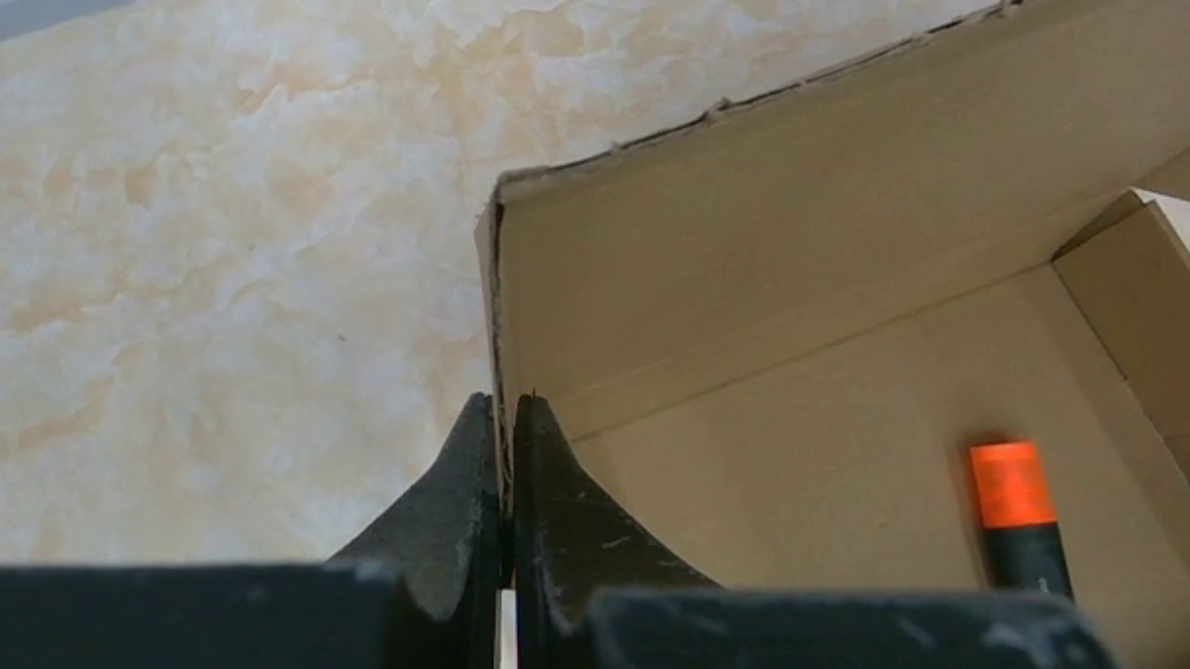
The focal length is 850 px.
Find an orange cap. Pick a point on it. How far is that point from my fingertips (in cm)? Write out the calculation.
Where the fingertips would meet: pixel (511, 420), depth ~ 14.9 cm
Orange cap: pixel (1015, 504), depth ~ 33.5 cm
Ahead = object depth - fingertip depth = 33.5 - 14.9 = 18.6 cm
Right of the fingertips ~ 20.1 cm
Down from the fingertips ~ 5.8 cm
Total distance = sqrt(ahead**2 + right**2 + down**2) = sqrt(18.6**2 + 20.1**2 + 5.8**2) = 28.0 cm
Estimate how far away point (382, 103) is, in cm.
39.3
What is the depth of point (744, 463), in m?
0.357
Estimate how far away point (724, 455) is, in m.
0.358
